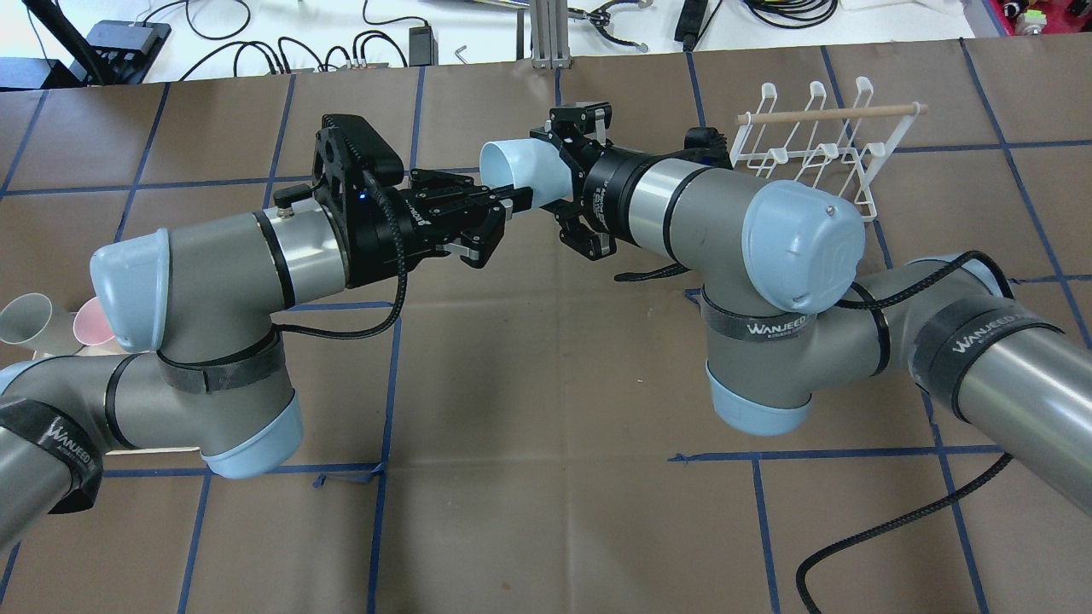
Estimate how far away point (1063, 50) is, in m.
1.036
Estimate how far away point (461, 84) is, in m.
1.072
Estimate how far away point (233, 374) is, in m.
0.423
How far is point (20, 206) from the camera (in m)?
1.013
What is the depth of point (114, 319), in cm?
37.3
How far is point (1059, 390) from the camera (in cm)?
32.7
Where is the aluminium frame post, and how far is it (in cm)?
(548, 37), 100.6 cm
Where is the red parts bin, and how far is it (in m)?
(1061, 16), 1.142 m
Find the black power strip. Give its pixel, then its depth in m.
(690, 17), 1.202 m
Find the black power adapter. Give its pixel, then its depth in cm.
(422, 47), 120.5 cm
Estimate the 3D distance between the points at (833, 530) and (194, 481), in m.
0.833
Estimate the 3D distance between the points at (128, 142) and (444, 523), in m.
0.887
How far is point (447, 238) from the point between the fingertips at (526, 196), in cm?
11.1
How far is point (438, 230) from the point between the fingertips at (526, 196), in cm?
11.1
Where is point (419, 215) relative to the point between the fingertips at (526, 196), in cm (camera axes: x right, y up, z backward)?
-8.7, -2.8, 6.5
